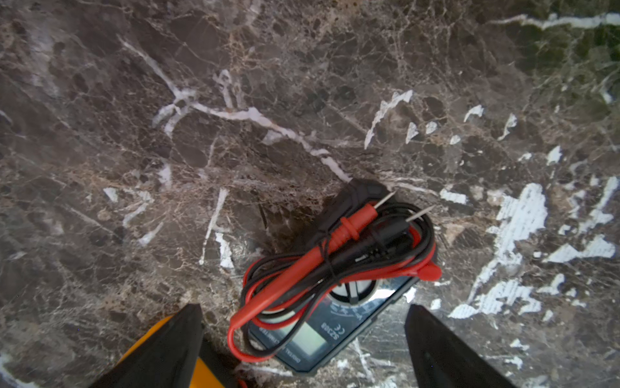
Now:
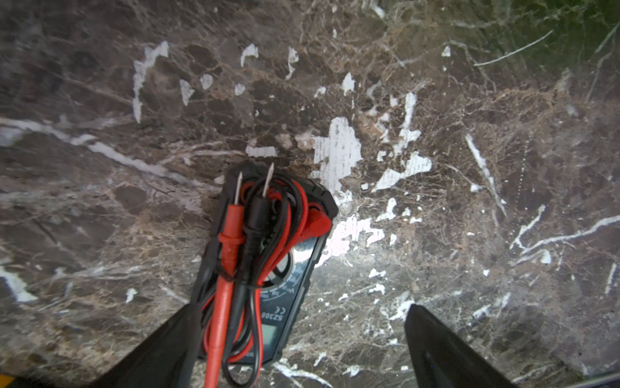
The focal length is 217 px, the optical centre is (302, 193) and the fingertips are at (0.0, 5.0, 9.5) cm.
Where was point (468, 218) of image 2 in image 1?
out of view
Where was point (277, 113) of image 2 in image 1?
[479, 166]
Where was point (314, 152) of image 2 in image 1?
[499, 209]
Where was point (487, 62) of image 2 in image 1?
out of view
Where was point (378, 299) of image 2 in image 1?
[512, 372]
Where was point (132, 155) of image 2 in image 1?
[349, 173]
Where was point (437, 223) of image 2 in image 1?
[601, 314]
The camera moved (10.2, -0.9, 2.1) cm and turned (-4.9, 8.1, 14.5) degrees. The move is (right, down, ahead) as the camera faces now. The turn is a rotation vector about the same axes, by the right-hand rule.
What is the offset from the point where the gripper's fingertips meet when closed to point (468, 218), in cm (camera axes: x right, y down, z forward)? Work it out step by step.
In image 1: out of view, so can't triangulate
Depth ≈ 18.3 cm
Right of the camera = (x − centre x) × depth ÷ focal length = (468 − 302) × 18.3 ÷ 217 = 14.0 cm
Down from the camera = (y − centre y) × depth ÷ focal length = (218 − 193) × 18.3 ÷ 217 = 2.1 cm
Offset = (right, down, depth) − fingertips = (14.0, 2.1, 18.3) − (0.0, 5.0, 9.5) = (14.0, -2.9, 8.8) cm
Between the fingers? no
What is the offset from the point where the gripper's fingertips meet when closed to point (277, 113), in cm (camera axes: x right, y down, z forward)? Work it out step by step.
In image 1: (479, 166)
Lens distortion: small
Corrected for the turn = (479, 166) rotated by (4.9, -8.1, -14.5) degrees = (423, 114)
Disparity in x = 423 − 277 = 146 px
Pixels from centre = 423 − 302 = 121 px
Depth = (focal length × move right − pixels from centre × move ahead) ÷ disparity = (217 × 10.2 − 121 × 2.1) ÷ 146 = (2213.4 − 254.1) ÷ 146 = 1959.3 ÷ 146 = 13.4 cm
Right of the camera ≈ -1.6 cm
Down from the camera ≈ -4.7 cm
Offset = (right, down, depth) − fingertips = (-1.6, -4.7, 13.4) − (0.0, 5.0, 9.5) = (-1.6, -9.7, 3.9) cm
Between the fingers? no
